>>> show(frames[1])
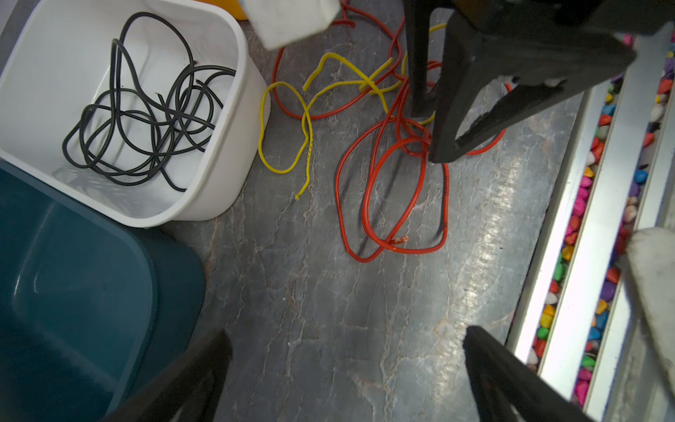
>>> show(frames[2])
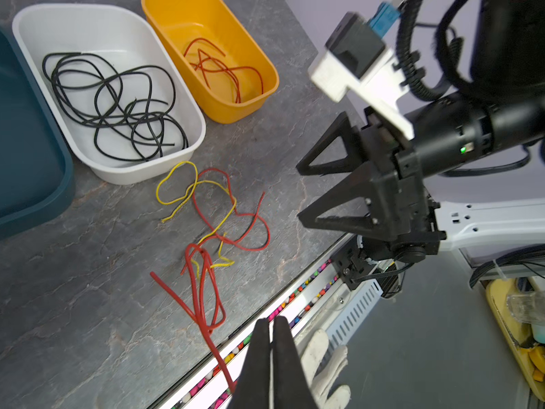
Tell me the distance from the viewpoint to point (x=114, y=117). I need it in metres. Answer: 0.337 metres
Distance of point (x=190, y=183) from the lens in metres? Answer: 0.365 metres
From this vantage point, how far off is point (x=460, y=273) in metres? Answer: 0.596 metres
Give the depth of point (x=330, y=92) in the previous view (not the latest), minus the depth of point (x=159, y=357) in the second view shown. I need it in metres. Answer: -0.055 metres
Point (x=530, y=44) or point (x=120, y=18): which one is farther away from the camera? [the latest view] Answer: point (x=120, y=18)
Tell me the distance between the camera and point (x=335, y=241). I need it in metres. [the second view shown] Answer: 0.464 metres
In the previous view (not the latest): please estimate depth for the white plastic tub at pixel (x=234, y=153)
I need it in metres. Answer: 0.187 metres
